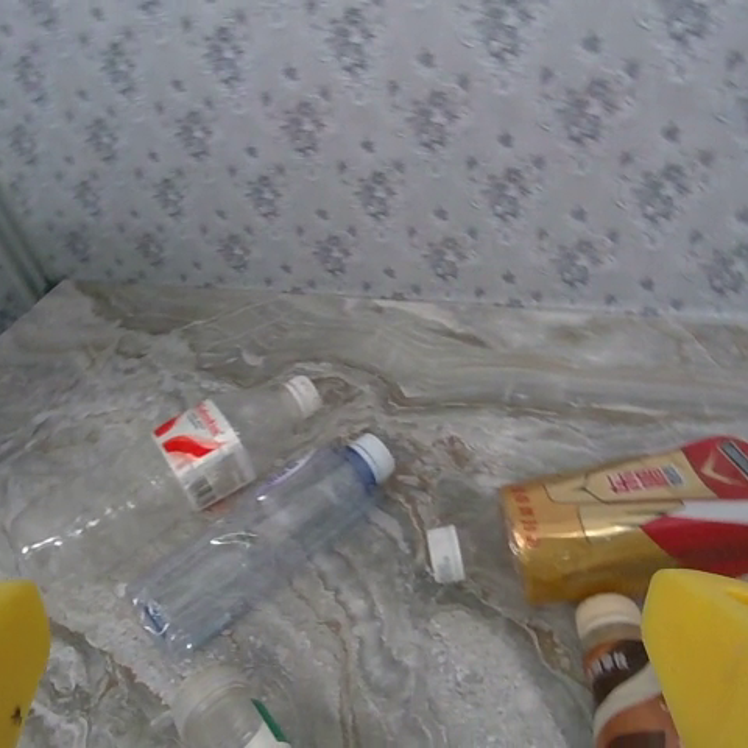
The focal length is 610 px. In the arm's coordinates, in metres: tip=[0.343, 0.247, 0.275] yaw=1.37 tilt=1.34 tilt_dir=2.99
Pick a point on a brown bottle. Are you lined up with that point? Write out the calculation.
Brown bottle: at (633, 717)
Going straight down, the gripper lands: below the picture
Error right in the picture ≈ 0.078 m
Error up in the picture ≈ 0.056 m
Picture right, in the arm's axes = (cos(yaw), sin(yaw)) = (cos(1.37), sin(1.37)) = (0.199, 0.980)
Picture up, in the arm's axes = (-sin(yaw), cos(yaw)) = (-0.980, 0.199)
Move = error right × picture right + error up × picture up = 0.078 × (0.199, 0.980) + 0.056 × (-0.980, 0.199) = (-0.039, 0.088) m
New position = tip + move = (0.343, 0.247) + (-0.039, 0.088) = (0.304, 0.335) m
Length of the move = √((-0.039)² + 0.088²) = 0.096 m
Lined up (within 0.02 m)? 0.096 ≥ 0.02, so no
